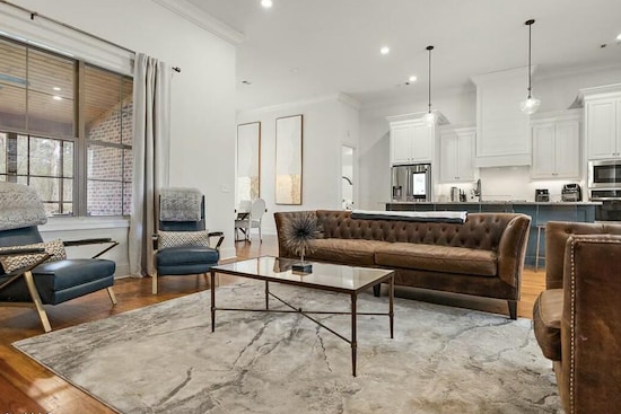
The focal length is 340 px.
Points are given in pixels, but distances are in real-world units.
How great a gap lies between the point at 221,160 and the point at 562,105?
6.42m

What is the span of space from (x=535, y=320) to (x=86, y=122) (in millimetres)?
4520

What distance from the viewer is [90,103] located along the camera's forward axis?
3.96 meters

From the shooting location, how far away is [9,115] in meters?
3.35

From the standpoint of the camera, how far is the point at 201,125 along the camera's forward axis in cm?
489

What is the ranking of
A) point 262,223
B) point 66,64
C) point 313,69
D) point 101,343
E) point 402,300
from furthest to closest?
point 262,223
point 313,69
point 66,64
point 402,300
point 101,343

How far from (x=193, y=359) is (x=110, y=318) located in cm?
110

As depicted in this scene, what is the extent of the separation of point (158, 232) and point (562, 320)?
362cm

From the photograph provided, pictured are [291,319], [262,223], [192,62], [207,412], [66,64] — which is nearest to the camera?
[207,412]

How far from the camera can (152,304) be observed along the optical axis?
3102 mm

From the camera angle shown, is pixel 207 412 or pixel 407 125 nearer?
pixel 207 412

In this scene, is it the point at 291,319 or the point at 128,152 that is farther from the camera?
the point at 128,152

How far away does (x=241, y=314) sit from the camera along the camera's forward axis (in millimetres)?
2773

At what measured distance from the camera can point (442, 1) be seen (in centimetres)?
433

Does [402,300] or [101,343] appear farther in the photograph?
[402,300]

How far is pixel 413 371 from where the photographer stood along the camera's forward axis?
1.85m

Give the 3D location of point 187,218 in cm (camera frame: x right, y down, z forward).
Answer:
(-143, 13, 408)

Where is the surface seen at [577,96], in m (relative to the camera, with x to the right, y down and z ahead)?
(4.88, -2.03, 6.18)

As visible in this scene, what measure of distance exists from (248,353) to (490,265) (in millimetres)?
2000

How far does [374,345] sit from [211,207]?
11.6 feet

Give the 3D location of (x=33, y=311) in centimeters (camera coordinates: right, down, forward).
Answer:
(-227, 86, 288)

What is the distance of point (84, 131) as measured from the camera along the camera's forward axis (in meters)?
3.89

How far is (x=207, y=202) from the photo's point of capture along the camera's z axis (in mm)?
5002
